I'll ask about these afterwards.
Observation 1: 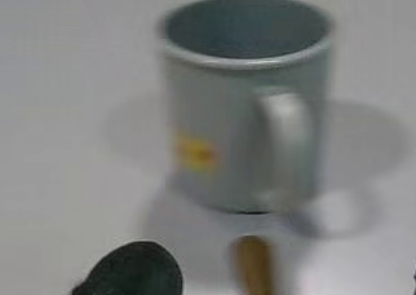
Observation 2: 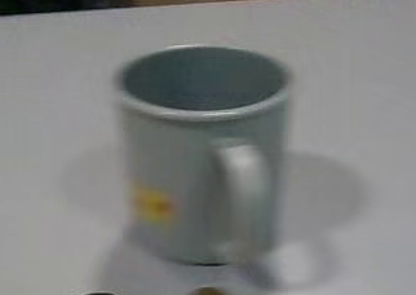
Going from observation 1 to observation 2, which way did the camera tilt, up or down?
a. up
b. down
a.
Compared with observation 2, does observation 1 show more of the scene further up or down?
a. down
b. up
a.
